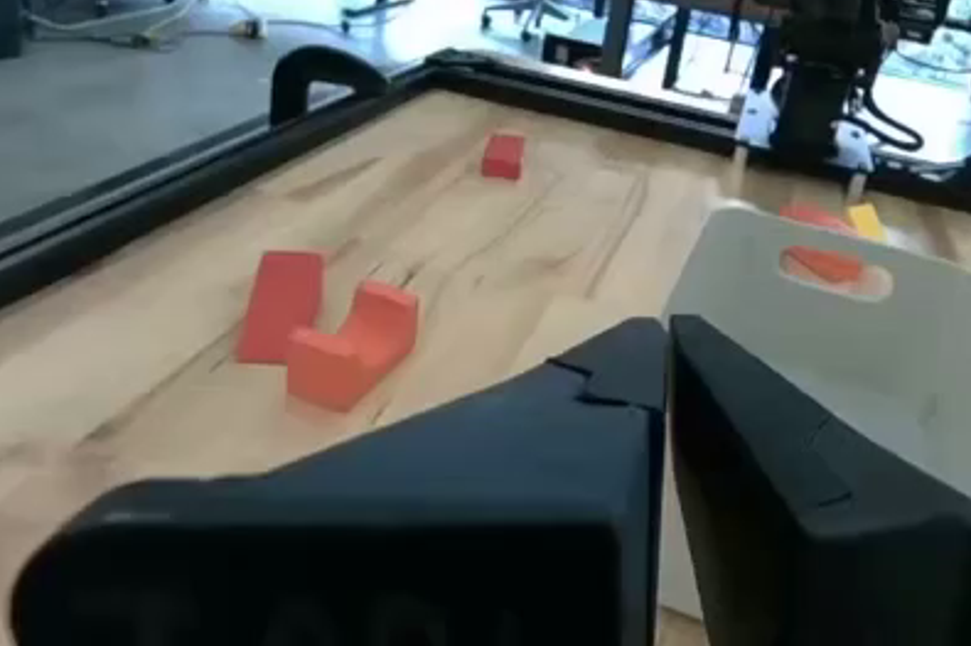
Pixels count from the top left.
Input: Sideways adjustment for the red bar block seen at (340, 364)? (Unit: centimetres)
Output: Close to 11.7 cm to the left.
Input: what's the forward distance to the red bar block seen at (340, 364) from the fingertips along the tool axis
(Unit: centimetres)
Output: I'd say 19.8 cm.
